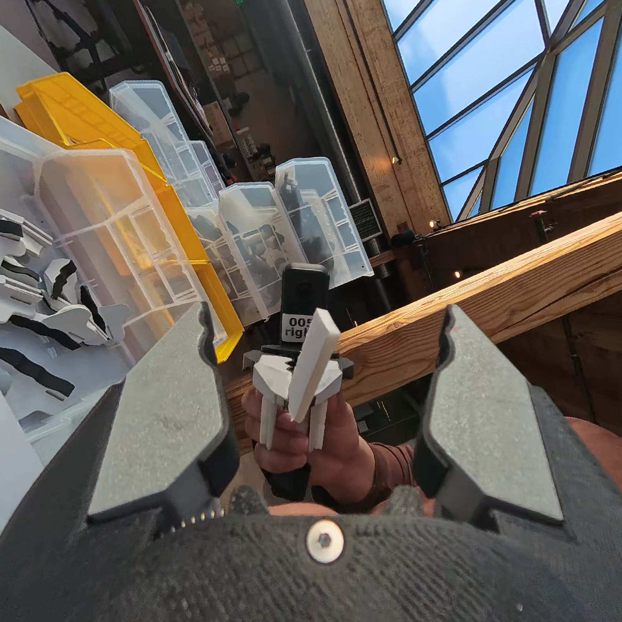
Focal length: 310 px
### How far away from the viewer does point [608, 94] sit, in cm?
304.0 cm

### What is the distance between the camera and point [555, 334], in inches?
117.9 in

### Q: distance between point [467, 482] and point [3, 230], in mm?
513 mm

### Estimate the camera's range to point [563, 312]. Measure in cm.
84.1 cm

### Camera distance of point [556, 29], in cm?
370.5 cm

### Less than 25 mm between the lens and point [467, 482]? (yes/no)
No

